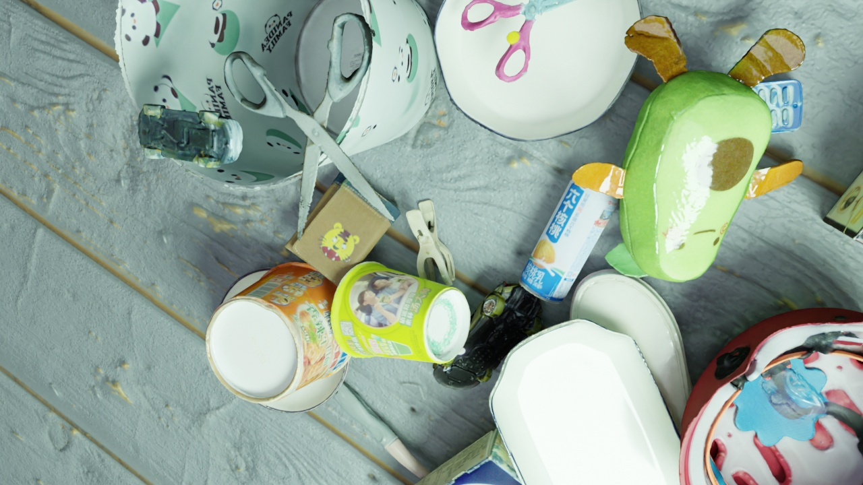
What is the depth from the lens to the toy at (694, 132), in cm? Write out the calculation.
Edges: (667, 18), (667, 281)
Actual size parallel to the image plane: about 23.8 cm
Size in pixels = 281 - 18 = 263 px
Focal length: about 620 px
Depth = focal length * actual size / size in pixels = 620 * 23.8 / 263 = 56.1 cm
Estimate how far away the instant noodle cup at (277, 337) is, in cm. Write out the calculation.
Edges: (291, 262), (291, 411)
Actual size parallel to the image plane: about 17.1 cm
Size in pixels = 411 - 262 = 149 px
Depth = focal length * actual size / size in pixels = 620 * 17.1 / 149 = 71.2 cm
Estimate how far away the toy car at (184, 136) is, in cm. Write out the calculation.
Edges: (138, 128), (242, 145)
Actual size parallel to the image plane: about 8.3 cm
Size in pixels = sqrt((242 - 138)^2 + (145 - 128)^2) = 105 px
Depth = focal length * actual size / size in pixels = 620 * 8.3 / 105 = 49.0 cm
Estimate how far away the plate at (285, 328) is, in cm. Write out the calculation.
Edges: (289, 262), (289, 412)
Actual size parallel to the image plane: about 19.3 cm
Size in pixels = 412 - 262 = 150 px
Depth = focal length * actual size / size in pixels = 620 * 19.3 / 150 = 79.8 cm
